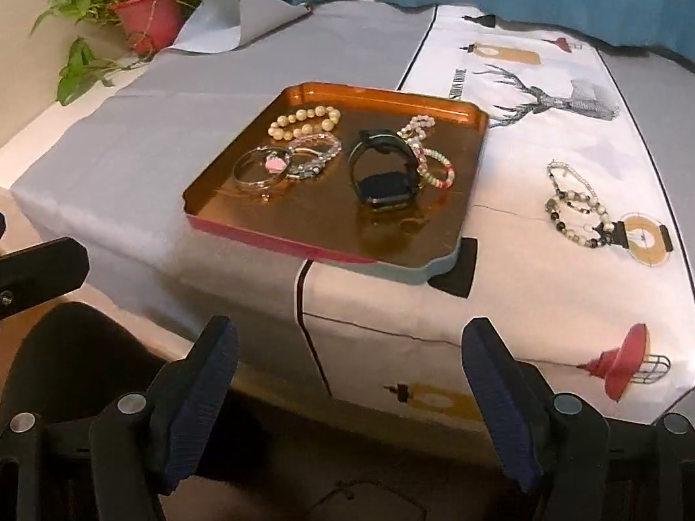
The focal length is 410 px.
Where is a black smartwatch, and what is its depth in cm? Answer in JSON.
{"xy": [384, 190], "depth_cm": 34.1}
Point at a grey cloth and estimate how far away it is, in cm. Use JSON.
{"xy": [109, 184], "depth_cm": 42.1}
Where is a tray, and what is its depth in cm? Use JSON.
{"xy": [314, 220], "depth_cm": 34.4}
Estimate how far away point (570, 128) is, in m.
0.417
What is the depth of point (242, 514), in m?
0.567
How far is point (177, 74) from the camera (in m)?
0.647
